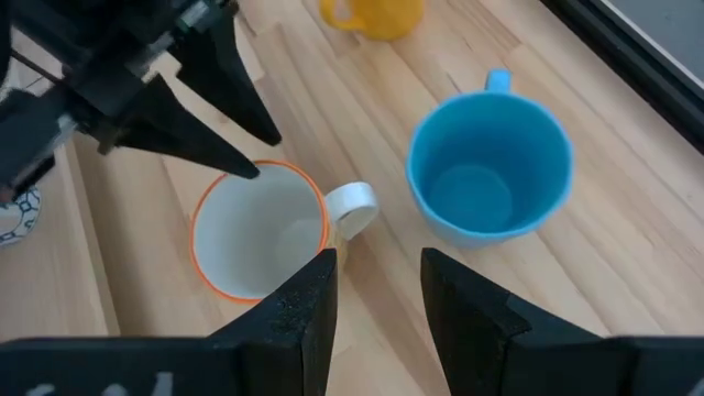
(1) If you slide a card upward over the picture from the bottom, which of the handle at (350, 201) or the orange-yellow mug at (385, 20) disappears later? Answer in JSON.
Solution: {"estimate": "the orange-yellow mug"}
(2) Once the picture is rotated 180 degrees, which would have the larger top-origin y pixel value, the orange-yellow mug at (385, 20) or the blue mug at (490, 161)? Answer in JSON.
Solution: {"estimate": "the orange-yellow mug"}
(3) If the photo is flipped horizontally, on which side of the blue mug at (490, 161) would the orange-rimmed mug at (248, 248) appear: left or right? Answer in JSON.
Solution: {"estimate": "right"}
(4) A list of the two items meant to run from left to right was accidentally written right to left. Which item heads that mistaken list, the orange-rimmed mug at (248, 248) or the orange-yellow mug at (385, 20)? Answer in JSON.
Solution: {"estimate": "the orange-yellow mug"}
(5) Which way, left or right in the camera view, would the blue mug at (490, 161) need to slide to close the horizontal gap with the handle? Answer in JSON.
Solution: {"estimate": "left"}
